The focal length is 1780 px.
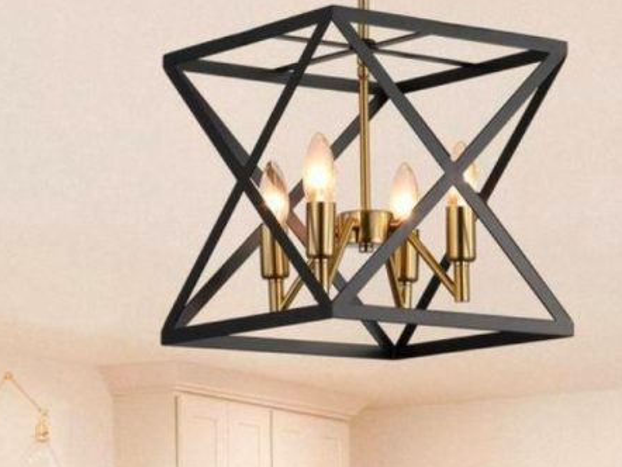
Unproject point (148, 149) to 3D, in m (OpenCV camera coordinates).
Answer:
(-0.35, -0.18, 3.88)

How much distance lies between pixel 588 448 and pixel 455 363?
112 centimetres

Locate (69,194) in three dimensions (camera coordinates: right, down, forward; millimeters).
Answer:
(-575, -92, 4242)

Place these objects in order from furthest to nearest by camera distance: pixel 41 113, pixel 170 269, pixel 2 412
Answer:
pixel 2 412, pixel 170 269, pixel 41 113

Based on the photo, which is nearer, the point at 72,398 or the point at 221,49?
the point at 221,49

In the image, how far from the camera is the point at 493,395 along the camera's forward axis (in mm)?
8154

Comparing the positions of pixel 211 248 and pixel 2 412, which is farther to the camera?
pixel 2 412

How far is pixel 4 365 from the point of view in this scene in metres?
6.57

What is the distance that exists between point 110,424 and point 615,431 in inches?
89.8

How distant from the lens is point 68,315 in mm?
5853

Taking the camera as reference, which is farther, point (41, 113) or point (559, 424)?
point (559, 424)

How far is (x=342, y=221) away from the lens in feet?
6.61

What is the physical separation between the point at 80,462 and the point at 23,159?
3.20 m

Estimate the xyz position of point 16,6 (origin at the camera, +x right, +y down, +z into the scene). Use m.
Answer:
(-0.49, -0.38, 2.95)

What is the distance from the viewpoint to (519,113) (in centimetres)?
365

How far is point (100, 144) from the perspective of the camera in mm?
3824

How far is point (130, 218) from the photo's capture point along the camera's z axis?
4497 millimetres

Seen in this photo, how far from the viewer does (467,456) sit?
325 inches

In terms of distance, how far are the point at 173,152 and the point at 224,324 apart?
1884 millimetres

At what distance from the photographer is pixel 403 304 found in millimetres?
2070

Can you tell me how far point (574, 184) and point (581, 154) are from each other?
0.92 ft

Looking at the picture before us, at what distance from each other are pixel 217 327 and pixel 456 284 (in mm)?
299

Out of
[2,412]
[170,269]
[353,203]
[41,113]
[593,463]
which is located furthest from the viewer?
[593,463]
